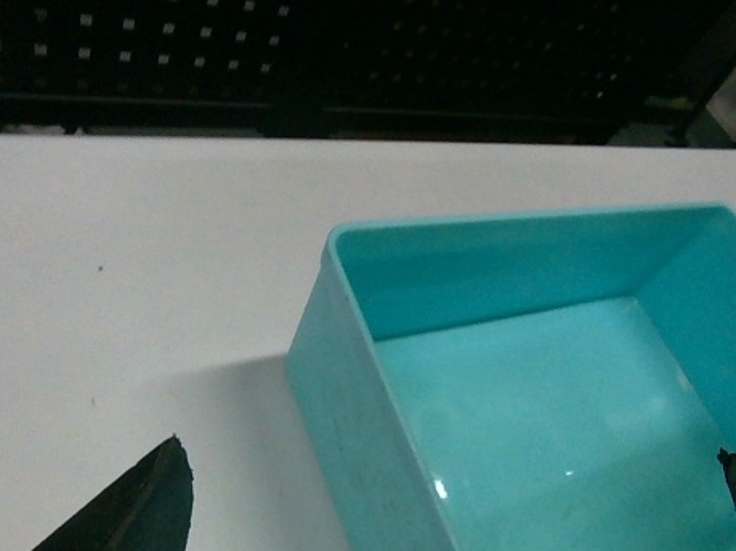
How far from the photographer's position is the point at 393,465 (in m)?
0.236

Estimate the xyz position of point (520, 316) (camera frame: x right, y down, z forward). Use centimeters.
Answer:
(10.2, 2.8, 43.1)

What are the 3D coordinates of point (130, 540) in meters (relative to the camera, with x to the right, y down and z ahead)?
(-0.028, 0.032, 0.078)

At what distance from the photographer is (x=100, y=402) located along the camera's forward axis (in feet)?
0.994

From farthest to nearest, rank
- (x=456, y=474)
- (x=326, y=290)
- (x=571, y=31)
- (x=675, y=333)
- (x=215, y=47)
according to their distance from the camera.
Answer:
(x=571, y=31) → (x=215, y=47) → (x=675, y=333) → (x=456, y=474) → (x=326, y=290)

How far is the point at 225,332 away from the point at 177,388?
4.1cm

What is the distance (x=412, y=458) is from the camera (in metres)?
0.223

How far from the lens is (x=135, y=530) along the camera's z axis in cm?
7.9

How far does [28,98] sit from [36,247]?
0.355 m

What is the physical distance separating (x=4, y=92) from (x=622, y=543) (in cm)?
62.6

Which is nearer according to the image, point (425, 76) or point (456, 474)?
point (456, 474)

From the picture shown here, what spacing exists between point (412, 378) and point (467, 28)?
53.8 cm

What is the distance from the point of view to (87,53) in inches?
24.63

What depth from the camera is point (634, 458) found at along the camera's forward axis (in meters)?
0.395

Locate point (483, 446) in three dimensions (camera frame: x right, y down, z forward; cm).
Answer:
(6.5, 9.6, 35.7)

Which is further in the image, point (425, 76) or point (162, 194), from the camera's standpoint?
point (425, 76)

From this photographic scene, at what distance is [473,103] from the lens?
0.857 m

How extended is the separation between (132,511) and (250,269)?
30.4 cm

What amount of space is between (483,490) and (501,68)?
634 millimetres

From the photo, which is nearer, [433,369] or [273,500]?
[273,500]

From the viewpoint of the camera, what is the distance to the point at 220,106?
721 millimetres

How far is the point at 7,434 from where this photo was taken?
280 mm

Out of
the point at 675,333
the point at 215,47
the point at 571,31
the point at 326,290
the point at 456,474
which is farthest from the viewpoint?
the point at 571,31
